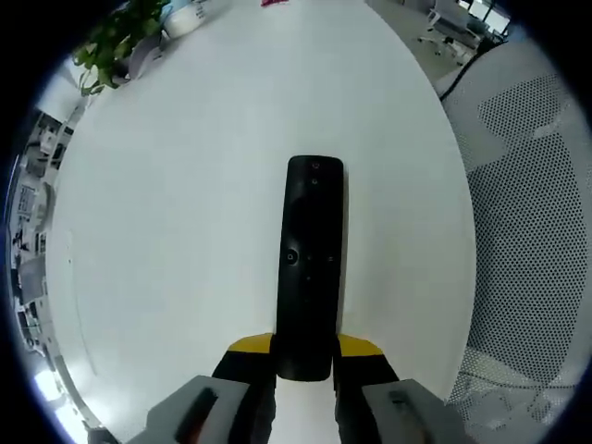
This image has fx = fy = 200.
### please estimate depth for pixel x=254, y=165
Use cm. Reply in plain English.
It's 14.5 cm away.

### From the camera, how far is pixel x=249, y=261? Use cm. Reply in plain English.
About 13.8 cm from the camera.

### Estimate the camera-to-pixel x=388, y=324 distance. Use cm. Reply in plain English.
It's about 12.7 cm away.

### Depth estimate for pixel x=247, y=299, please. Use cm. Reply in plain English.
Maybe 13.5 cm.

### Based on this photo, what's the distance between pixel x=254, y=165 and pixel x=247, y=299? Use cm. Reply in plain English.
Roughly 10.4 cm in a straight line.

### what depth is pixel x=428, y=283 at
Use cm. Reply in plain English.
12.8 cm.

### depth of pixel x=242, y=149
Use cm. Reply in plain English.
Its depth is about 14.7 cm.

